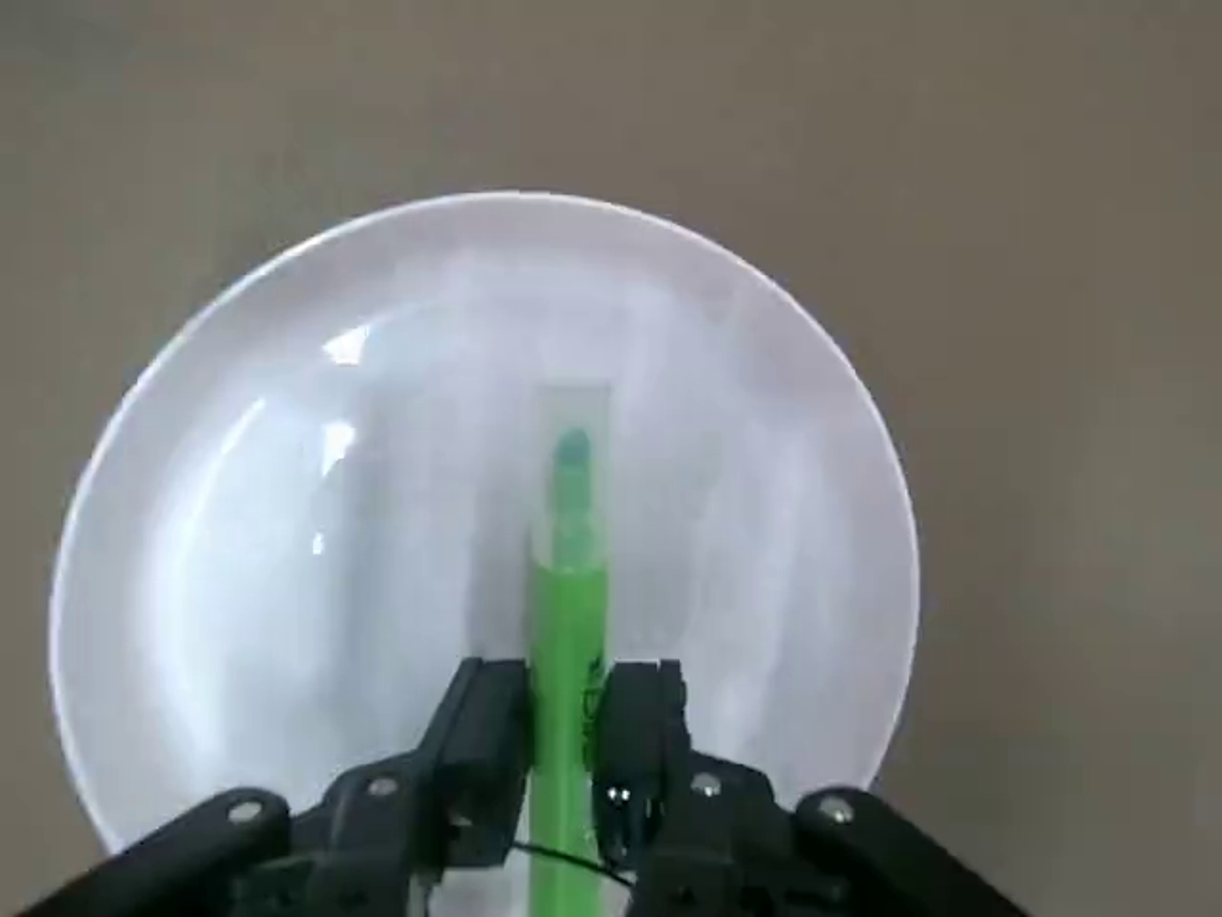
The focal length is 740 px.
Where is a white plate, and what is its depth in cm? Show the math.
Position in the image: (294, 533)
Edge pixels: (64, 536), (903, 479)
Size in pixels = sqrt((903 - 64)^2 + (536 - 479)^2) = 841 px
Real size: about 17.5 cm
Depth = focal length * real size / size in pixels = 740 * 17.5 / 841 = 15.4 cm
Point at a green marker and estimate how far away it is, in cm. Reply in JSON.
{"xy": [569, 621], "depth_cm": 13.1}
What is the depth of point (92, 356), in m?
0.151
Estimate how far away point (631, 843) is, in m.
0.112
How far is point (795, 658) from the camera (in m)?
0.183
